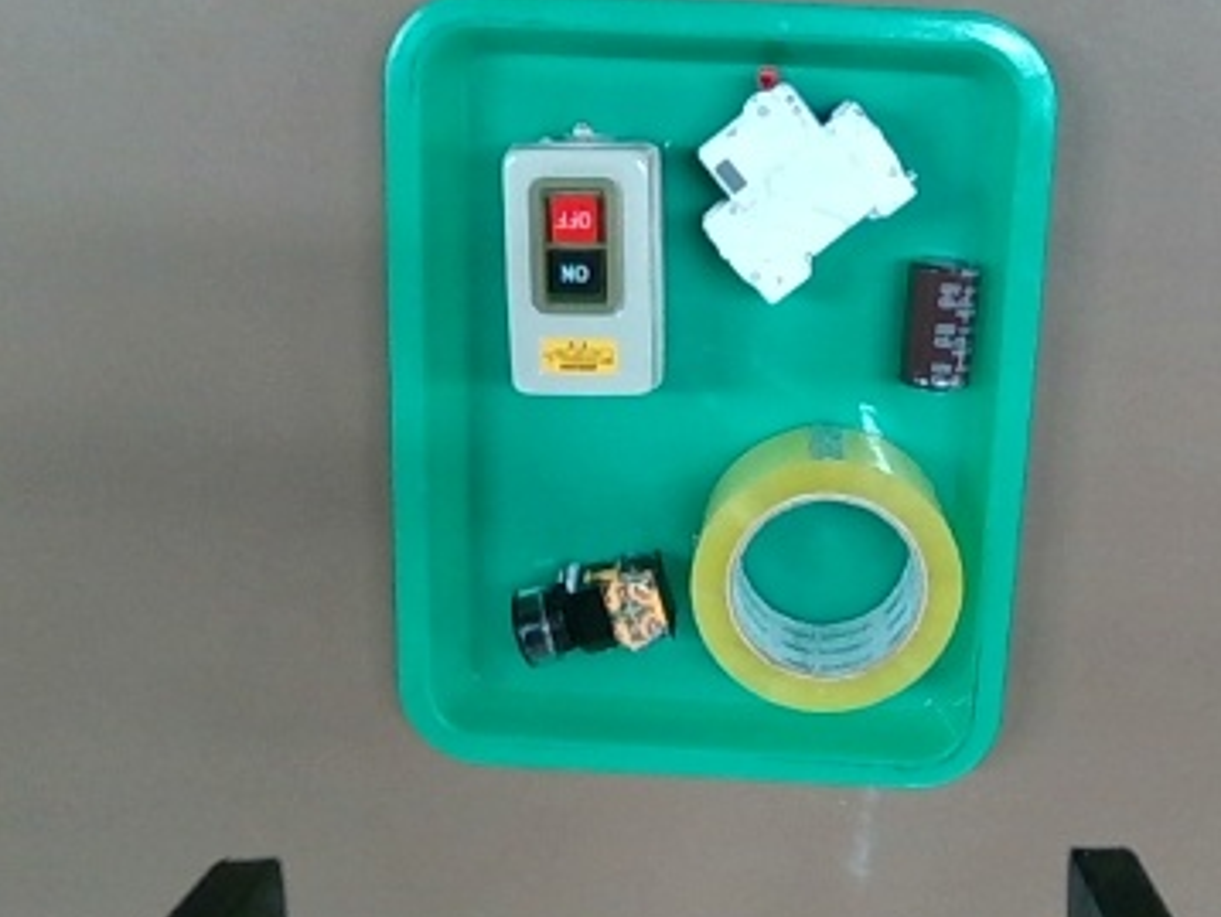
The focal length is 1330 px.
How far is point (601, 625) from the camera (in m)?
0.566
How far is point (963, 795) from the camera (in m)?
0.617
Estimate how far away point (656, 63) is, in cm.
53.5
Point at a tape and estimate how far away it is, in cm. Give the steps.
Location: (850, 663)
Edges: (765, 444), (878, 700)
Size in pixels = √((878 − 765)² + (700 − 444)²) = 280 px
Actual size ≈ 11.6 cm
Depth = focal length × actual size ÷ size in pixels = 1330 × 11.6 ÷ 280 = 55.1 cm
